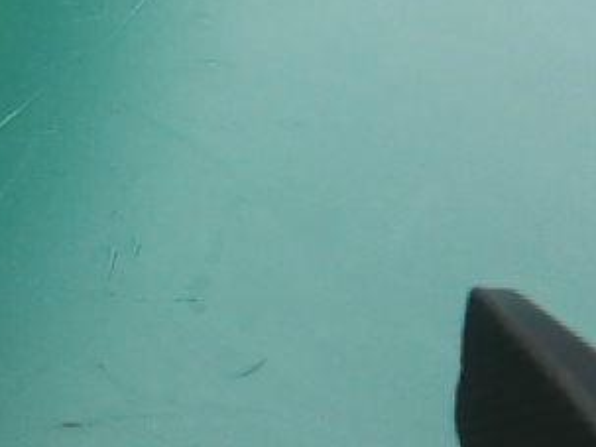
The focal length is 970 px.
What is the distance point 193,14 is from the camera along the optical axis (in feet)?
1.03

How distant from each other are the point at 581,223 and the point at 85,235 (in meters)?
0.14

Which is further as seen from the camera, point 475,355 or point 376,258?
point 376,258

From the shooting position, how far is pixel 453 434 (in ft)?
0.79

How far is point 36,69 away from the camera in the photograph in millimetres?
290

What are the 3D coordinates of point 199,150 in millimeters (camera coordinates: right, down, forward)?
(-28, -21, 281)

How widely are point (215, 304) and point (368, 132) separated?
0.08m

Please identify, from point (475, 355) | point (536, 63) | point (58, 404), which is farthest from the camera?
point (536, 63)

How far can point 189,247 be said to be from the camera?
260mm

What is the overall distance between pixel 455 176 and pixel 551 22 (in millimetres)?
83

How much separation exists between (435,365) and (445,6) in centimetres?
13.8

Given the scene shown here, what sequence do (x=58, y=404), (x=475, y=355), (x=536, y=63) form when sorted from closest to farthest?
(x=475, y=355)
(x=58, y=404)
(x=536, y=63)

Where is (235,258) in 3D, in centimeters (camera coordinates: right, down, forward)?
(-1.7, 0.9, 26.1)

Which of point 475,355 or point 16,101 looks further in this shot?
point 16,101

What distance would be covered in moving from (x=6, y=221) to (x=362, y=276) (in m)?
0.10

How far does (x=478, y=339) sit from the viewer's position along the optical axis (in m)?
0.12

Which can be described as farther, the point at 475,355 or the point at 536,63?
the point at 536,63

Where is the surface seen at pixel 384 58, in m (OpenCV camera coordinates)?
(0.028, -0.053, 0.315)

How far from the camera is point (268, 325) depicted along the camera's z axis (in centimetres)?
25.0

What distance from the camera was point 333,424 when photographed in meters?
0.24

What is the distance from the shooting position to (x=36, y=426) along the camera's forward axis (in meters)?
0.23

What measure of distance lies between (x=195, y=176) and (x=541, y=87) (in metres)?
0.12

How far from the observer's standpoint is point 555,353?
0.11 m
